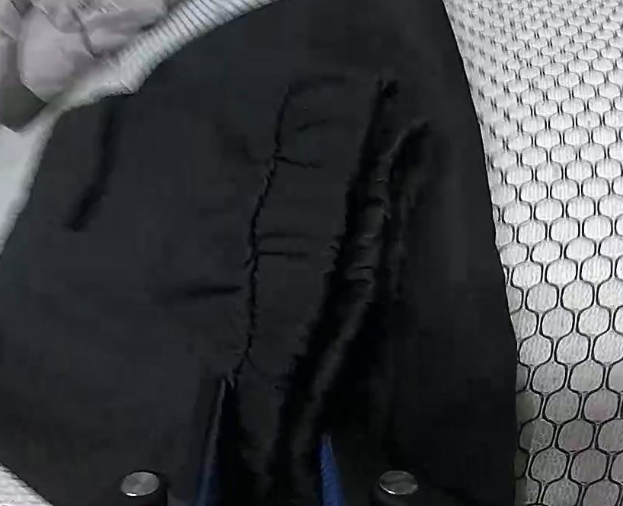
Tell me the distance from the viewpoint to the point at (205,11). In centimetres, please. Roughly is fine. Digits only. 46
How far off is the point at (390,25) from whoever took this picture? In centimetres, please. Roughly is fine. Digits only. 20
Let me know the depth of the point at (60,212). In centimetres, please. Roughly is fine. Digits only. 23
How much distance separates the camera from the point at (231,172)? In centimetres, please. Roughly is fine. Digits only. 18
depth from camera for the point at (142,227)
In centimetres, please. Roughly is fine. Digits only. 19
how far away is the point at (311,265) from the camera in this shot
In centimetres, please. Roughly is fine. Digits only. 14
